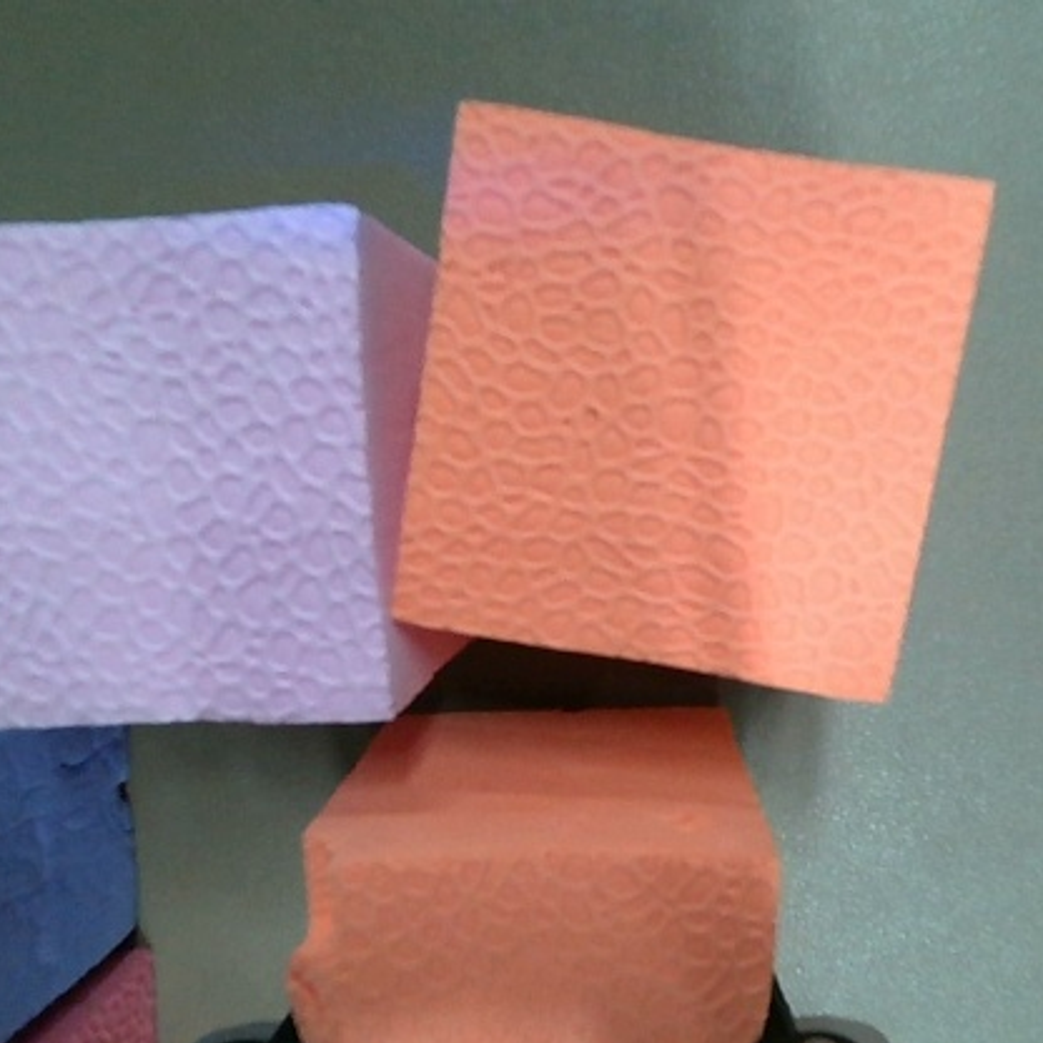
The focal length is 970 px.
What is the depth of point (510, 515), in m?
0.114
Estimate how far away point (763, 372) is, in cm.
10.8
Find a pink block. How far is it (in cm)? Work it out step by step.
Position in the image: (146, 419)
Edges: (145, 220), (171, 720)
Size in the image = √((171 - 145)² + (720 - 220)²) = 501 px
True size ≈ 5.6 cm
Depth = focal length × true size / size in the image = 970 × 5.6 / 501 = 10.8 cm
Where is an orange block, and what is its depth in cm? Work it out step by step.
Position in the image: (530, 979)
Edges: (297, 956), (770, 956)
Size in the image = 770 - 297 = 473 px
True size ≈ 5.5 cm
Depth = focal length × true size / size in the image = 970 × 5.5 / 473 = 11.3 cm
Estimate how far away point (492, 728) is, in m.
0.163
